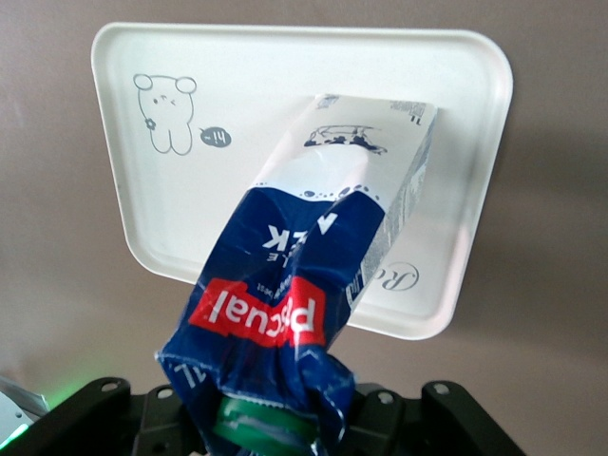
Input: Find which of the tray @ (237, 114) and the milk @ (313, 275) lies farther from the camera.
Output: the tray
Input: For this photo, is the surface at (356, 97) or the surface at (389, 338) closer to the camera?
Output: the surface at (356, 97)
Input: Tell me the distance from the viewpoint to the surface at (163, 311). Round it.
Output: 41 cm
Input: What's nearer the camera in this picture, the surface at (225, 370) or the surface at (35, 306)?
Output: the surface at (225, 370)
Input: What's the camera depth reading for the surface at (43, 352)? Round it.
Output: 54 cm
